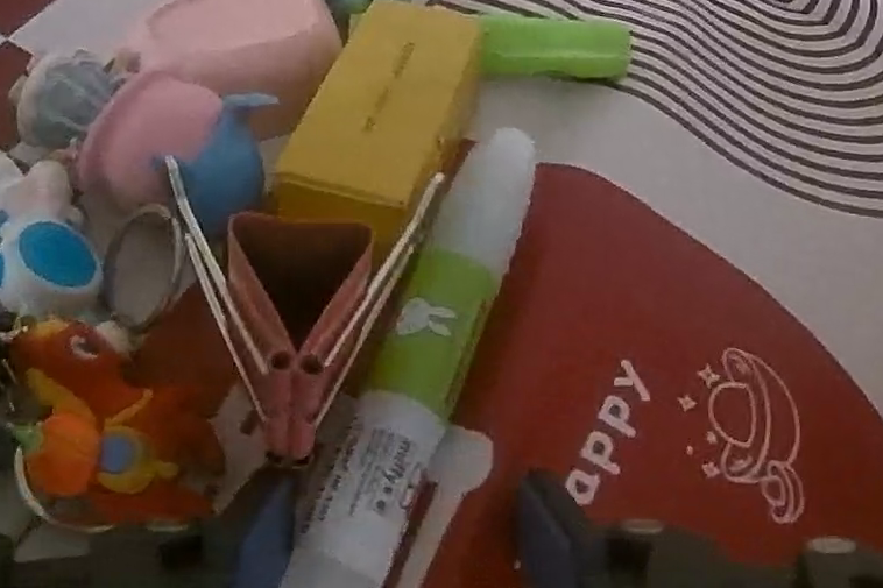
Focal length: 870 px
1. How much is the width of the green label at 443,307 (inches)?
Around 0.7 in, I'd say.
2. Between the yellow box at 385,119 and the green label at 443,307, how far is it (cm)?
Roughly 4.7 cm in a straight line.
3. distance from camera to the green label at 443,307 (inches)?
Approximately 7.0 in.
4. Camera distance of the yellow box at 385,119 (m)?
About 0.194 m from the camera.
